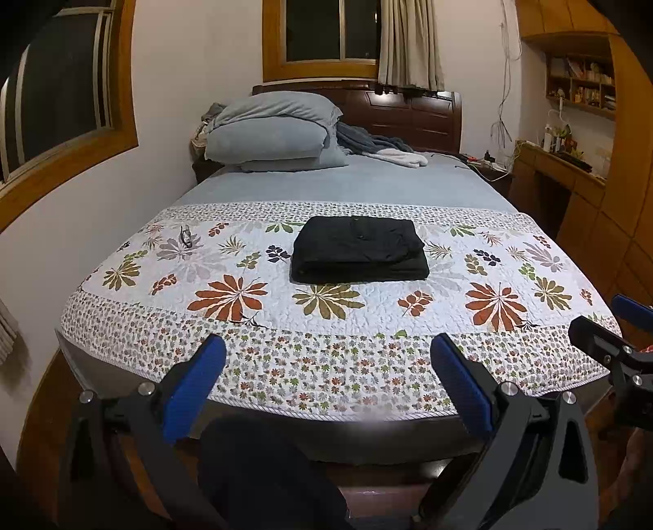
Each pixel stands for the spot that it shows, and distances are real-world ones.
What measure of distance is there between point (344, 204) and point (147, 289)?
757mm

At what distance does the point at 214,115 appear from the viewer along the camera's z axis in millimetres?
1810

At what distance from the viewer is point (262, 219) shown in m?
0.862

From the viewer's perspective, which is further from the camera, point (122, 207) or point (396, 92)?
point (396, 92)

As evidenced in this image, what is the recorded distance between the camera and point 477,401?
0.068m

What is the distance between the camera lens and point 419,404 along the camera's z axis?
13.41 inches

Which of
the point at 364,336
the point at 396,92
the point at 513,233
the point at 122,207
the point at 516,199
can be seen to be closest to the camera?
the point at 364,336

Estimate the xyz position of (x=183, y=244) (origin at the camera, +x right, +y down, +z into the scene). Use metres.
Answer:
(-0.465, -0.076, 0.709)

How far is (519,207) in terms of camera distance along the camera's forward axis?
6.295 feet

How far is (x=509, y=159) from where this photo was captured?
1.873m

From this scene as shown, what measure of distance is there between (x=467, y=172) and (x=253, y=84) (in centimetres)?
193.3

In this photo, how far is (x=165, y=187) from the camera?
154.3cm

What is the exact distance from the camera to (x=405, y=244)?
0.591 meters

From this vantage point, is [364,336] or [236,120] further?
[236,120]

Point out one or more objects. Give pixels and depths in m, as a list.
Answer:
- pants (359, 250): 0.571 m
- headboard (412, 116): 1.748 m
- blanket (378, 145): 1.540 m
- quilt (449, 302): 0.503 m

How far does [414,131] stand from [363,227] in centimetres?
168.6

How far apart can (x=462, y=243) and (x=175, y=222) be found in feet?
3.354

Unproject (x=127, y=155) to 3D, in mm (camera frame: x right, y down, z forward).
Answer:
(-1264, -713, 1085)
